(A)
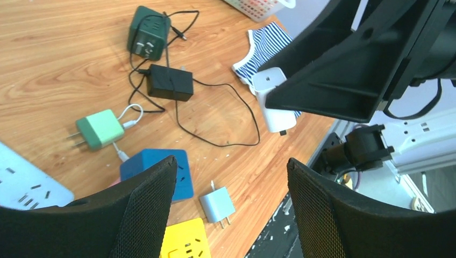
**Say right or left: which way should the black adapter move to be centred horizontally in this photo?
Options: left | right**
right

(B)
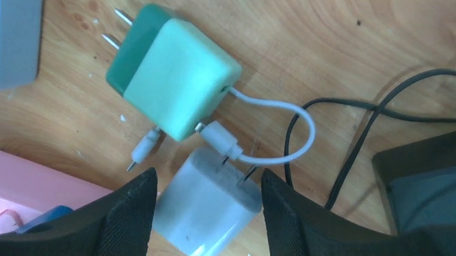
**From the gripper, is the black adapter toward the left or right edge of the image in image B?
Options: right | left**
right

